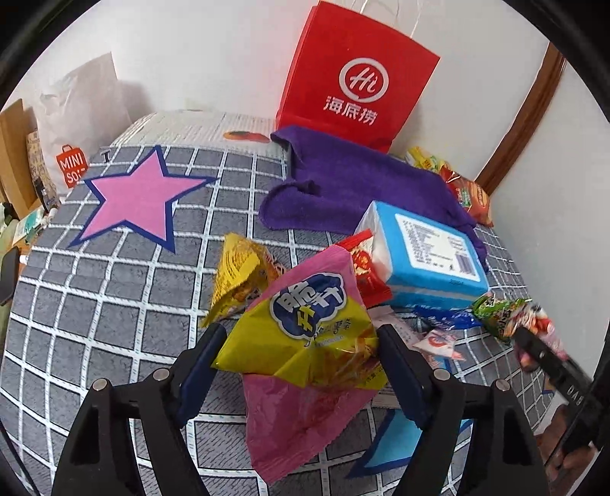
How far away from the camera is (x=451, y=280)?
7.44 inches

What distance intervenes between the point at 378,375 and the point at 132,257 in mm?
209

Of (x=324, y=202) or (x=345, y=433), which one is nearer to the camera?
(x=345, y=433)

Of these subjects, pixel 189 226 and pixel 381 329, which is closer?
pixel 381 329

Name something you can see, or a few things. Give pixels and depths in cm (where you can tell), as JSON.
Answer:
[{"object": "red paper bag", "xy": [355, 76], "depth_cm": 27.8}, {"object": "pink star", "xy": [137, 195], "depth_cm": 20.8}, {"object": "yellow snack bag", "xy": [240, 275], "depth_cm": 13.2}, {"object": "red packet", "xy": [362, 267], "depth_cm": 18.7}, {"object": "blue tissue box", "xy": [427, 260], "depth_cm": 19.0}, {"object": "grey checked bedspread", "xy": [95, 298]}]

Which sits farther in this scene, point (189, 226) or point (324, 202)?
point (324, 202)

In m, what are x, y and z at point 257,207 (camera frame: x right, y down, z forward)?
(-0.047, -0.061, 0.246)

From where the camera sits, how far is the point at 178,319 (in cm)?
15.4

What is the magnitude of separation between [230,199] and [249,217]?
3.5cm

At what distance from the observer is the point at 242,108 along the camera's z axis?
40.4cm

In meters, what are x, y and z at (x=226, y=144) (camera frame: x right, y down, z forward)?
(-0.115, -0.186, 0.317)

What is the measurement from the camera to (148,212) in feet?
0.659

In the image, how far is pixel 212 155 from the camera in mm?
280

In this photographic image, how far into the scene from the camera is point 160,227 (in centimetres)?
19.5

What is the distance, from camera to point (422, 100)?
0.401 meters

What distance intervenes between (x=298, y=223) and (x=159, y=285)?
0.146 meters

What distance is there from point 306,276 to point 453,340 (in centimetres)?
12.5

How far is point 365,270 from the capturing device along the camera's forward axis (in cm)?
18.6
